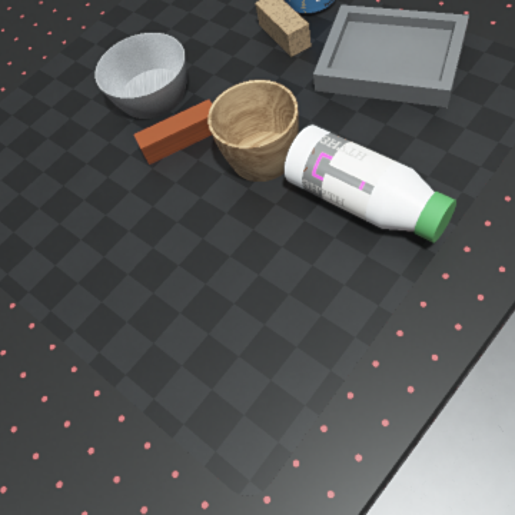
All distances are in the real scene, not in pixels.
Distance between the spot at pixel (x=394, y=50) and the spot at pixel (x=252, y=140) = 140 millimetres
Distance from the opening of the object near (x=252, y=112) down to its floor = 45 millimetres
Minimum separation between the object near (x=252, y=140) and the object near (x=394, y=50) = 48 millimetres
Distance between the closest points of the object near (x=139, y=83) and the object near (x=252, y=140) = 58 millimetres
